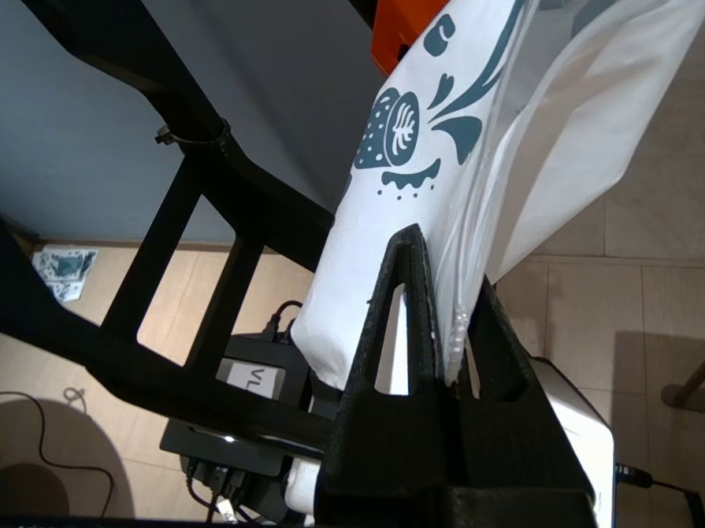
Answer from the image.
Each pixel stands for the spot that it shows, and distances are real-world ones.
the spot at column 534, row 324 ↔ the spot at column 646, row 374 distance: 25 centimeters.
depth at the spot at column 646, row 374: 98 centimeters.
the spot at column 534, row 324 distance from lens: 113 centimeters.
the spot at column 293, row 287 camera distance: 139 centimeters.
